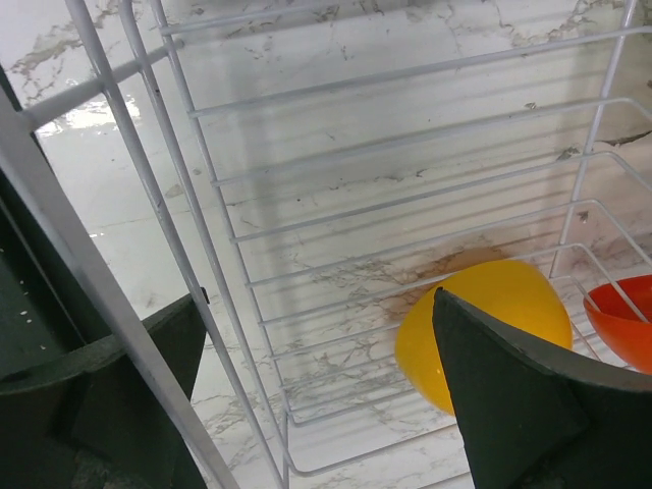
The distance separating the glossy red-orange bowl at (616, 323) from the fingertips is 179 millimetres.
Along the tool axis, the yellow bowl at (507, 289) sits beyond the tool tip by 43 millimetres.
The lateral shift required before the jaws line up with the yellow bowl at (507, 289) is 105 millimetres right.
